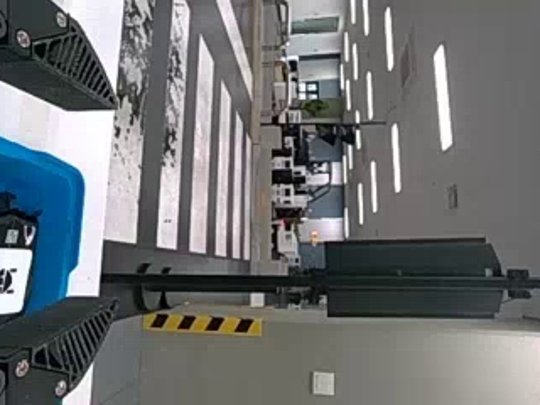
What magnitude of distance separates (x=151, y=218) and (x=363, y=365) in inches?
65.19

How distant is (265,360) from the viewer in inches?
88.59

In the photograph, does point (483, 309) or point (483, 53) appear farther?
point (483, 53)

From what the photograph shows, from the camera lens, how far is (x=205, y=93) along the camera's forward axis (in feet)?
12.601

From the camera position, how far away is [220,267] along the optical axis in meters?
4.362

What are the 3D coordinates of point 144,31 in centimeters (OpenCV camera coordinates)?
(-86.6, -117.7, 244.6)

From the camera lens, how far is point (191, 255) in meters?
3.349

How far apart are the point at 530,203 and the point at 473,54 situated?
5.524ft

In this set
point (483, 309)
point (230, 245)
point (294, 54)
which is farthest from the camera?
point (294, 54)

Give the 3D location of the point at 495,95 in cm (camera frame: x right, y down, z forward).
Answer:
(197.4, -94.5, 333.3)

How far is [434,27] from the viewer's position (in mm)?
4547

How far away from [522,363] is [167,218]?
2440 mm

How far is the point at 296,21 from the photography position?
24.305 feet

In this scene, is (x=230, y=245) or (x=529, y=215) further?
(x=230, y=245)

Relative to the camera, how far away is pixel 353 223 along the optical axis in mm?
7107

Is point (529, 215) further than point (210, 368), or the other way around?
point (529, 215)

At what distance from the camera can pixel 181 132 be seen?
3151 millimetres

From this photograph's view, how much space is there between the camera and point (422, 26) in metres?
4.864

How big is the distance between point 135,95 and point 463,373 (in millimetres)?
2588

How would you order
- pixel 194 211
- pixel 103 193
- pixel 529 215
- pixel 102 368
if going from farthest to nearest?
pixel 194 211
pixel 529 215
pixel 102 368
pixel 103 193

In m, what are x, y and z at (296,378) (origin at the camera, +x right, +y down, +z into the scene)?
(0.153, 1.064, 2.218)

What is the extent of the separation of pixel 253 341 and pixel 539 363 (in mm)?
1605

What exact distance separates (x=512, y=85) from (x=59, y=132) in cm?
357.6
